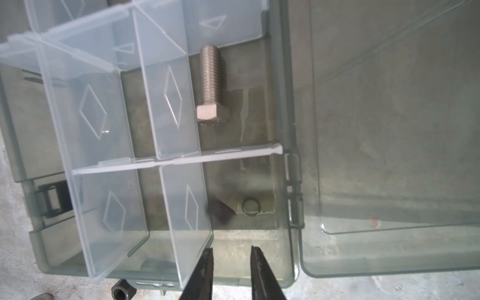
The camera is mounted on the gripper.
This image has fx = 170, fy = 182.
Q: Which side of the lid @ x=389, y=107, right or left from the camera's view, can a gripper come in from sideways with no risk of bumping the thick bolt @ x=212, y=113?
A: right
Q: Measuring how far the thick bolt @ x=212, y=113 is from the lid @ x=389, y=107, with the tape's end hooked on the thick bolt @ x=212, y=113, which way does the tape run across the photo: left or right?
A: right
